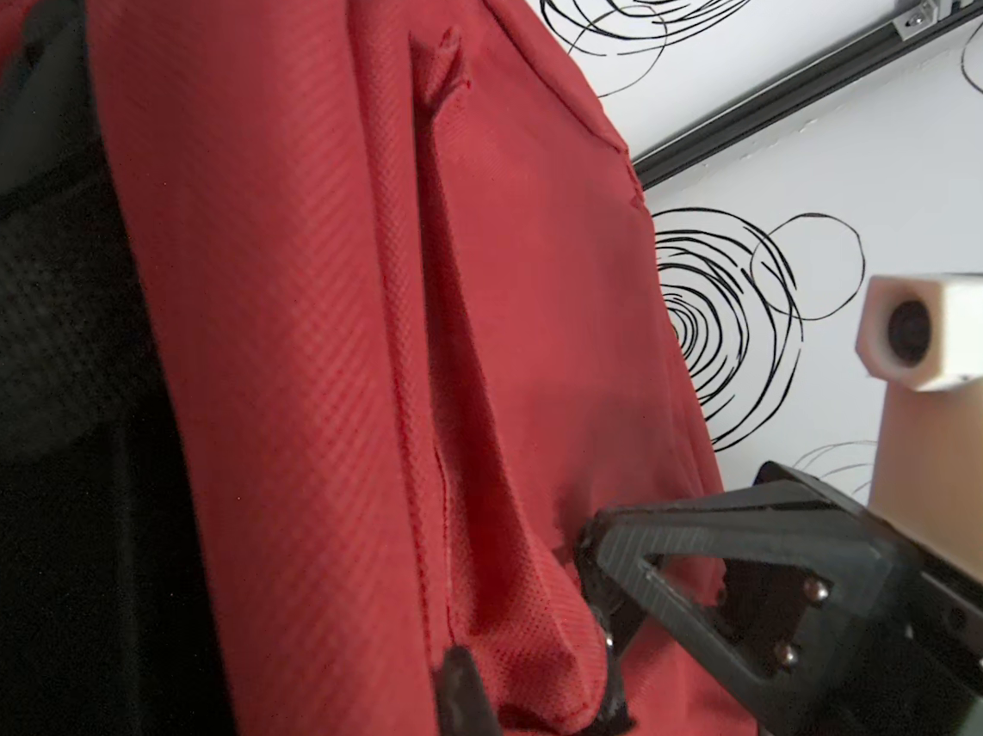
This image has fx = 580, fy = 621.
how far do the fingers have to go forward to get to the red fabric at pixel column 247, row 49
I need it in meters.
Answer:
0.007 meters
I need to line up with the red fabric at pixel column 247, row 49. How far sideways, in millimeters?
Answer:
left: 19 millimeters
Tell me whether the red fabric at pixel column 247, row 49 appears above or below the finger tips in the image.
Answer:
above
